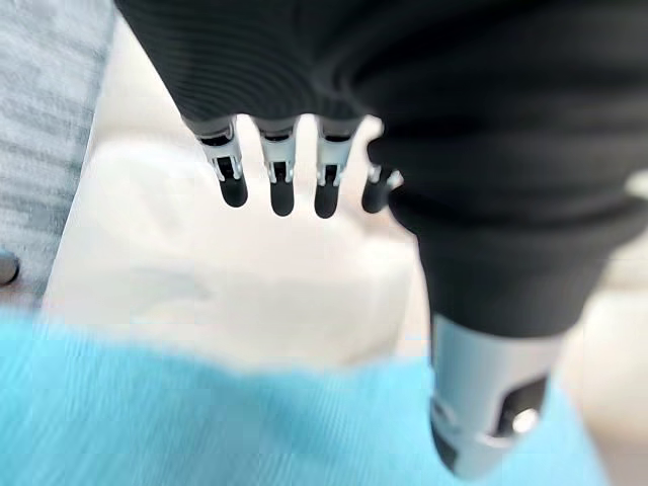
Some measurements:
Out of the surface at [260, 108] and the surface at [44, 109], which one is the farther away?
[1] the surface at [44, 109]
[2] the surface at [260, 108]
[1]

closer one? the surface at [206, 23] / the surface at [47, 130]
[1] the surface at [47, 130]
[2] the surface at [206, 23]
[2]

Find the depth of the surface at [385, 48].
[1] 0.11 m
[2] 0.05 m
[2]

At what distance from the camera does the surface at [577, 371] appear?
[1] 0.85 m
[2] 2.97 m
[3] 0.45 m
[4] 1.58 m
[3]

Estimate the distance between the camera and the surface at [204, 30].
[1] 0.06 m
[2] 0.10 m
[1]

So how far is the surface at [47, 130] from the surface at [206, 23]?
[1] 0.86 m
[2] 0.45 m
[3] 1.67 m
[1]

